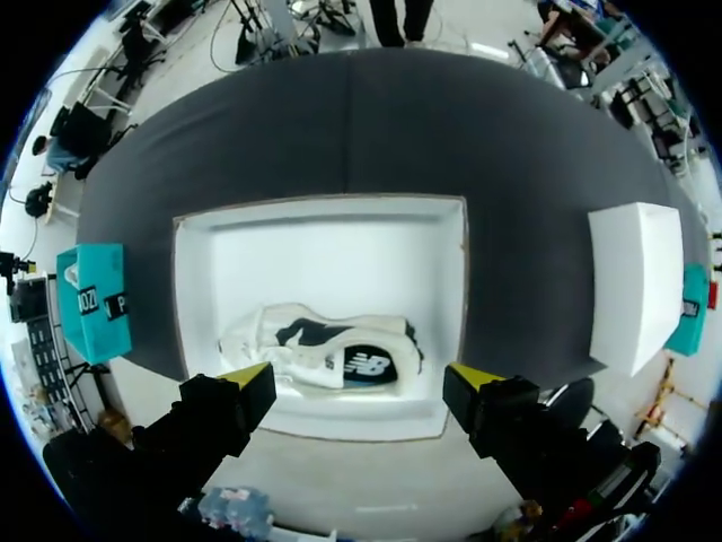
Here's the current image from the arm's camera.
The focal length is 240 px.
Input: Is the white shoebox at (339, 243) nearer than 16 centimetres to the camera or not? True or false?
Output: false
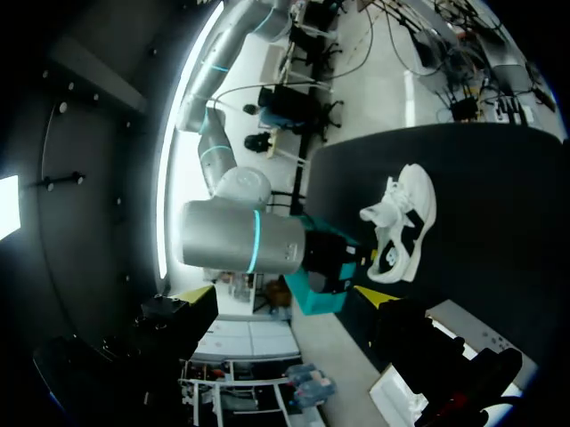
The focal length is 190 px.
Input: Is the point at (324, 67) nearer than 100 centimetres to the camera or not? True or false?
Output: false
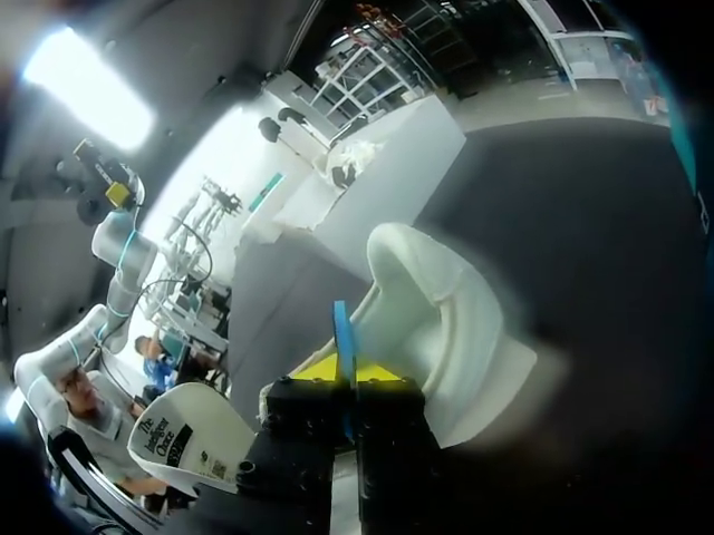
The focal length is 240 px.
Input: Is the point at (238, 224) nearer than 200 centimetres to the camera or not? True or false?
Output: false
